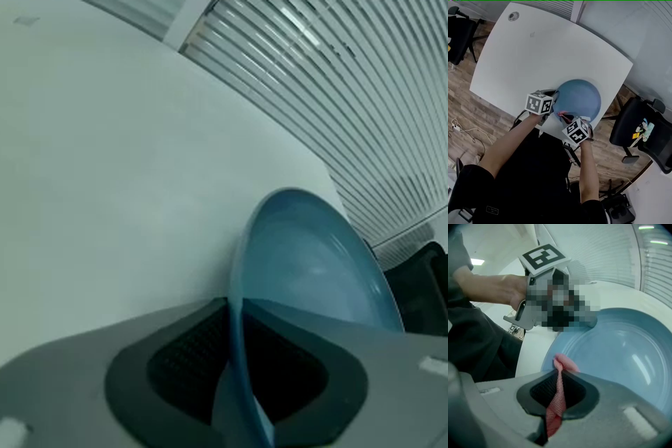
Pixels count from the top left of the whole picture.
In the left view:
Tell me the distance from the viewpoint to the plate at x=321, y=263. Approximately 19.9 cm.
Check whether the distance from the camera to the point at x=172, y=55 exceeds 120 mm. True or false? True.
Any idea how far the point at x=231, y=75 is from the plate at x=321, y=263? It's about 35.6 cm.
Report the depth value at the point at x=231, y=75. Maybe 33.7 cm.
